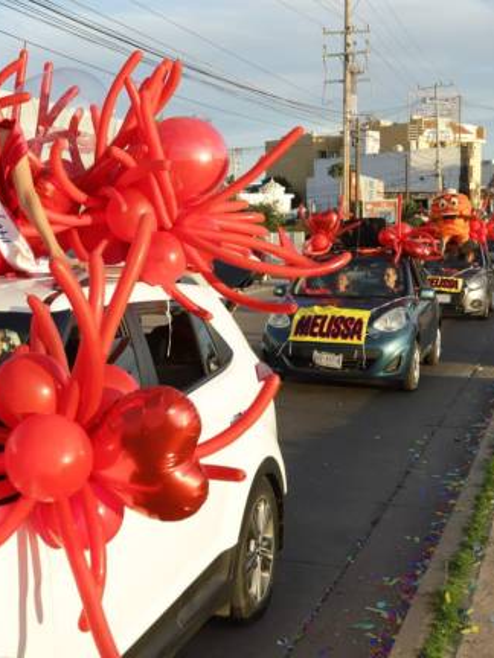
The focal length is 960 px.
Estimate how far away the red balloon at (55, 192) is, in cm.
408.2
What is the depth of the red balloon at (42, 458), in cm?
239.6
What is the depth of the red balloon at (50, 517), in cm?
253.1
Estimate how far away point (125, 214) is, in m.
3.94
